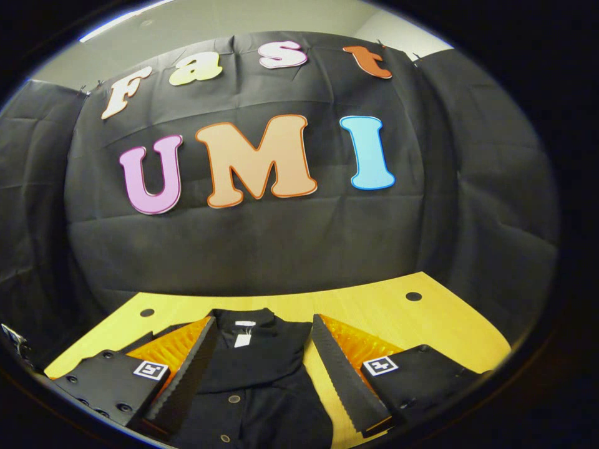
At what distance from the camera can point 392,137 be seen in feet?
2.06

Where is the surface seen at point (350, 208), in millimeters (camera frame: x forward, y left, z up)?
(641, -165, 60)

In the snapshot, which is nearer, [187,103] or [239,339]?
[239,339]

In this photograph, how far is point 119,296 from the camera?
574mm

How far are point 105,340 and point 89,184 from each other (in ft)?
2.37

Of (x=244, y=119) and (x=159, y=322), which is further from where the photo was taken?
(x=244, y=119)

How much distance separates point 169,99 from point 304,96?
51.3cm

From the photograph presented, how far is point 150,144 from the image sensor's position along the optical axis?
1.811ft

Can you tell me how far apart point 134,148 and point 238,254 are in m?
0.61

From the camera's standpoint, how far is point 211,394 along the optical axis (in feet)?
0.64

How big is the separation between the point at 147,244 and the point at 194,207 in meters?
0.25

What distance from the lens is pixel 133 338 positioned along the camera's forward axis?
29.4 centimetres

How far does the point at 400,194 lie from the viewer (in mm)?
653

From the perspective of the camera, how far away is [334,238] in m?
0.65

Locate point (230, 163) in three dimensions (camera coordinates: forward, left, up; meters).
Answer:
(0.580, 0.200, 0.216)

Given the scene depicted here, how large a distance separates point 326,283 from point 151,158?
0.79 m

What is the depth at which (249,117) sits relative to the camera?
22.56 inches

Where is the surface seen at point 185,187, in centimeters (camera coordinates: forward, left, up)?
(58.3, 35.8, 14.7)

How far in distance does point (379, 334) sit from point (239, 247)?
491mm

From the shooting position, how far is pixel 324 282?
0.66m
